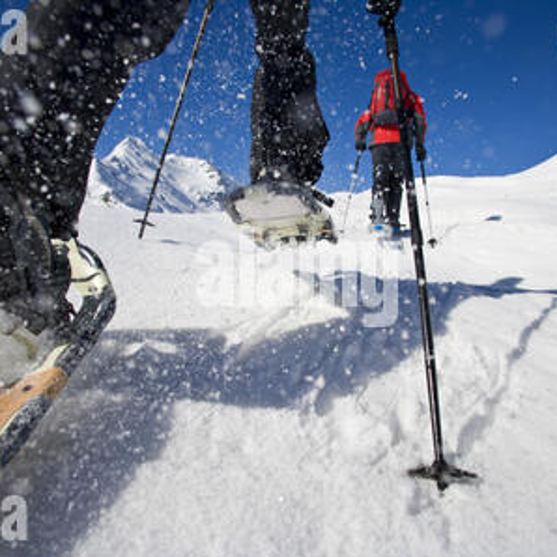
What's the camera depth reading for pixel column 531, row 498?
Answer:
~1.29 m
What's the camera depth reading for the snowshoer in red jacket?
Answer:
~4.31 m
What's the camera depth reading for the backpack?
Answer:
~4.13 m
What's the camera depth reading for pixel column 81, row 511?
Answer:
~1.24 m
